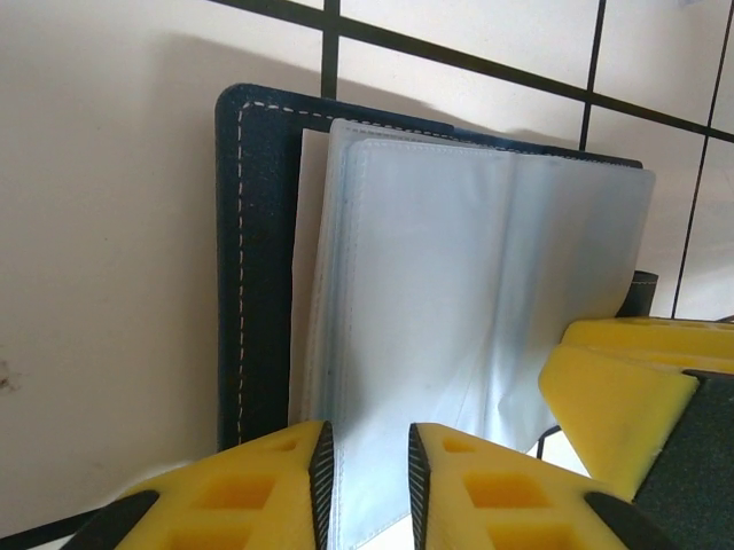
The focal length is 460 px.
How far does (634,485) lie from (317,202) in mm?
92

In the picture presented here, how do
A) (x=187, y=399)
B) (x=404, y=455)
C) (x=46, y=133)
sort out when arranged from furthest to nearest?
(x=404, y=455) > (x=187, y=399) > (x=46, y=133)

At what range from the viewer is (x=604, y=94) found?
0.16 metres

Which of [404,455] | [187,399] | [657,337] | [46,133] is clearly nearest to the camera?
[46,133]

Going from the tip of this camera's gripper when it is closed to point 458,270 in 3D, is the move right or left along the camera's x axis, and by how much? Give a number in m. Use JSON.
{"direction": "right", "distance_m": 0.022}

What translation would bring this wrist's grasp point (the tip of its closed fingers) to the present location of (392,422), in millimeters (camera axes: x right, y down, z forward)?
(5, 1, 15)

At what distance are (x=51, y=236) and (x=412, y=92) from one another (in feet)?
0.27

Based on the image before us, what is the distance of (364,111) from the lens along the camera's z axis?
93mm

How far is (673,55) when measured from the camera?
176mm

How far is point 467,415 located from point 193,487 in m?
0.08

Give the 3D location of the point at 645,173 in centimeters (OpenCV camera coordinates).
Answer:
(9.6, -3.6, 15.4)

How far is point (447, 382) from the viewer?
4.70 inches

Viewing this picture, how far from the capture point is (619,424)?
0.344ft

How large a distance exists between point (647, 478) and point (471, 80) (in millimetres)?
104

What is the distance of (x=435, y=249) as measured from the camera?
105mm

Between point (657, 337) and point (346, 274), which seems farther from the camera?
point (657, 337)

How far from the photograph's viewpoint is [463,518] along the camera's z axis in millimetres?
58

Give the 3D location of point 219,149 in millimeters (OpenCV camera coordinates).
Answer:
(-24, -22, 76)

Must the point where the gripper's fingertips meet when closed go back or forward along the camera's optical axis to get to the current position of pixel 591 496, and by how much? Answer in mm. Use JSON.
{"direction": "back", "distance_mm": 32}

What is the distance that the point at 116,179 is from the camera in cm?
7.9

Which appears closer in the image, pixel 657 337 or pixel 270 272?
pixel 270 272

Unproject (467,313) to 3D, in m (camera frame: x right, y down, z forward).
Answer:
(0.027, 0.009, 0.119)

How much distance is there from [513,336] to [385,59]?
0.277ft

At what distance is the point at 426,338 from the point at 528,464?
43 mm

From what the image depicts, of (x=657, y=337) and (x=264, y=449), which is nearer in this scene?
(x=264, y=449)

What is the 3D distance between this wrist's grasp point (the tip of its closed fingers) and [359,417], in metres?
0.009

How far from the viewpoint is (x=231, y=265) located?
82 millimetres
